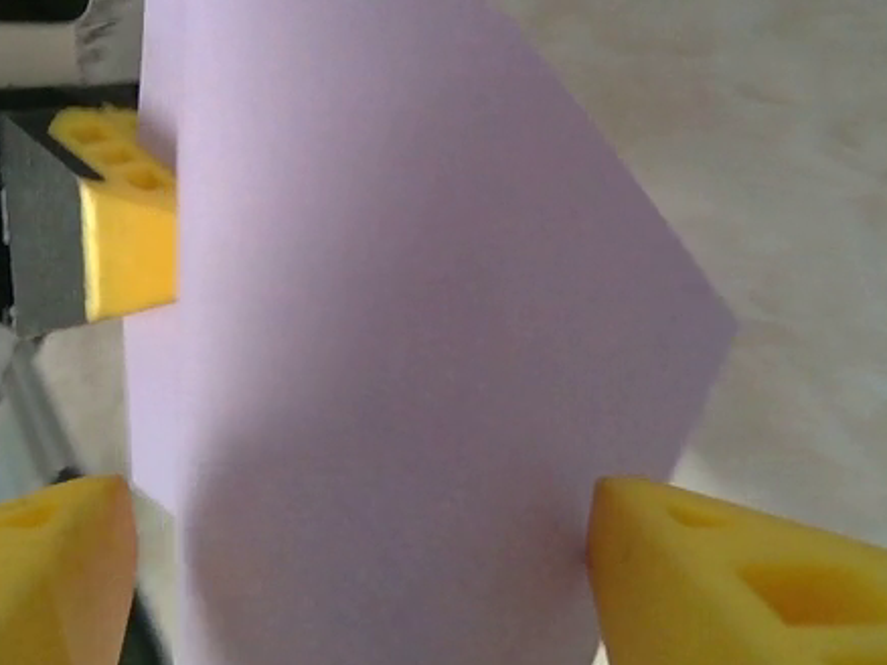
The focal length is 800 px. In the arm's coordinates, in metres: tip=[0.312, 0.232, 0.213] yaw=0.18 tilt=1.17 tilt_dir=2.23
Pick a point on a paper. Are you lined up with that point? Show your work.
Paper: pixel (442, 319)
Going straight down, the gripper lands at: (493, 533)
Error right in the image ≈ 0.004 m
Error up in the image ≈ 0.027 m
Image right, in the arm's axes = (cos(yaw), sin(yaw)) = (cos(0.18), sin(0.18)) = (0.984, 0.179)
Image up, in the arm's axes = (-sin(yaw), cos(yaw)) = (-0.179, 0.984)
Move = error right * image right + error up * image up = 0.004 * (0.984, 0.179) + 0.027 * (-0.179, 0.984) = (-0.001, 0.027) m
Target = tip + move = (0.312, 0.232) + (-0.001, 0.027) = (0.311, 0.259) m
Distance to move = sqrt((-0.001)^2 + 0.027^2) = 0.027 m
Lined up (within 0.02 m)? 0.027 >= 0.02, so no
